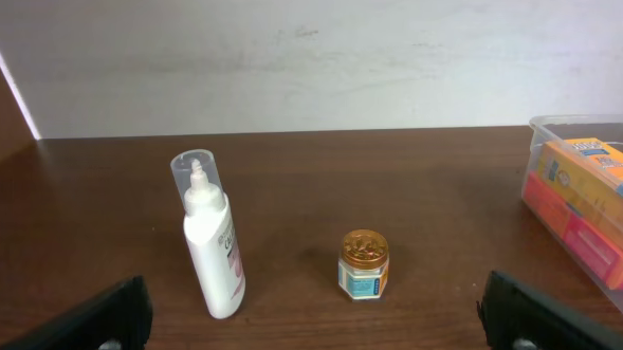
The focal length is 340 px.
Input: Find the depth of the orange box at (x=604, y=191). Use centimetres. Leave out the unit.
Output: 28.8
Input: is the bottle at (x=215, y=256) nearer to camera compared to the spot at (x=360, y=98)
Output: yes
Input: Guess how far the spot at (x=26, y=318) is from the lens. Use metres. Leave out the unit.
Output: 0.306
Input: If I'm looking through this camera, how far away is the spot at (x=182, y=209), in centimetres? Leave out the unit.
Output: 43.6
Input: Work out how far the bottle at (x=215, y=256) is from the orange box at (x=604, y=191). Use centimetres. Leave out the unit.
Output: 32.8
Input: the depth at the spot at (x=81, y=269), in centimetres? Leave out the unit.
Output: 35.6
